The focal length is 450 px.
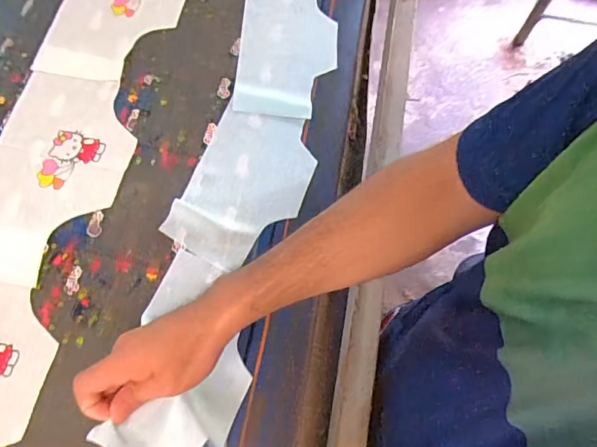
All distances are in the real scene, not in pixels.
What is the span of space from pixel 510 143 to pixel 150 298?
383 millimetres

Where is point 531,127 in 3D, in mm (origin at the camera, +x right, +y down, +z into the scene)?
(167, -67, 345)

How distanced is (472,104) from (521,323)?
1988 millimetres

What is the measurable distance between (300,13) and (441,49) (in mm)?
1686

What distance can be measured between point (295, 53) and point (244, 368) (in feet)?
1.47

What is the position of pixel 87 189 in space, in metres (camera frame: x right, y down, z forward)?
(-0.262, -0.040, 0.549)

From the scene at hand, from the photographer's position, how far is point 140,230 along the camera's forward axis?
535mm

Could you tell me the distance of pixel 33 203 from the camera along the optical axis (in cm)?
53.7

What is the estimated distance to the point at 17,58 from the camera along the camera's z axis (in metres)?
0.65

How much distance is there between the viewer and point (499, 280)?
0.29 m

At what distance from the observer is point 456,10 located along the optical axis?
92.28 inches

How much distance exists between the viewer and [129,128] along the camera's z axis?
599 mm

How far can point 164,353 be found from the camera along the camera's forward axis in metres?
0.36

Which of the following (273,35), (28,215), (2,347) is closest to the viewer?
(2,347)

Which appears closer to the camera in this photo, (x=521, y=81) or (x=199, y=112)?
(x=199, y=112)

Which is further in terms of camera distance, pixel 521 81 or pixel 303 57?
pixel 521 81

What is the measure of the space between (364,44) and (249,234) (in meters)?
0.40

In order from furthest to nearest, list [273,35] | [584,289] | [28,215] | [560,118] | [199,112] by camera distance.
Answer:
[273,35], [199,112], [28,215], [560,118], [584,289]

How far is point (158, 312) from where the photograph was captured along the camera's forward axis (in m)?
0.48

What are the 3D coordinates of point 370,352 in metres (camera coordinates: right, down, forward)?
(0.075, 0.139, 0.468)

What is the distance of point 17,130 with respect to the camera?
57.9 centimetres

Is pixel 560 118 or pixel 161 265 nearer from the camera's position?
pixel 560 118

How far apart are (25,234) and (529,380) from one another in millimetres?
536
